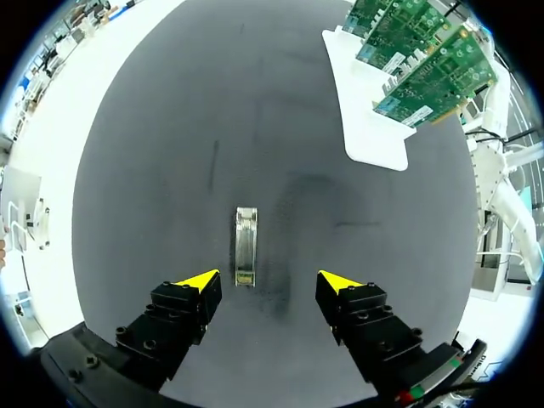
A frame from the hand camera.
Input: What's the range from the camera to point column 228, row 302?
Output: 0.123 meters
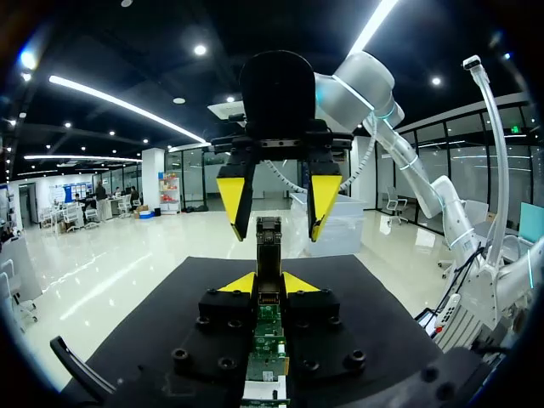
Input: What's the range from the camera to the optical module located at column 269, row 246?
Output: 0.109 meters
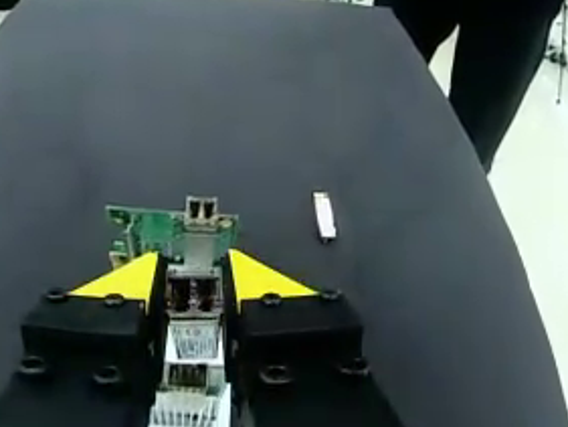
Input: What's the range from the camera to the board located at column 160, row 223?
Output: 0.202 meters
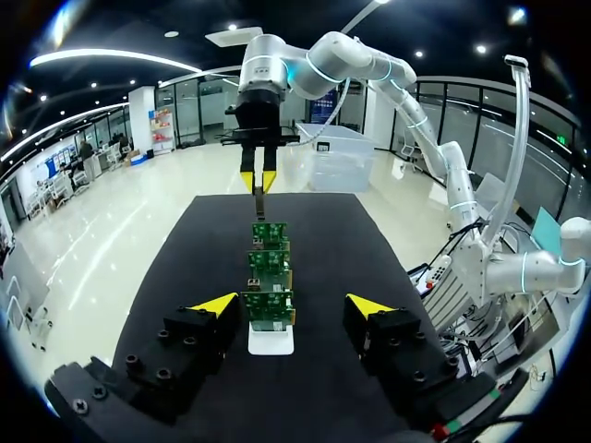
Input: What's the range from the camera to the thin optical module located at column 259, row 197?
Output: 0.311 meters
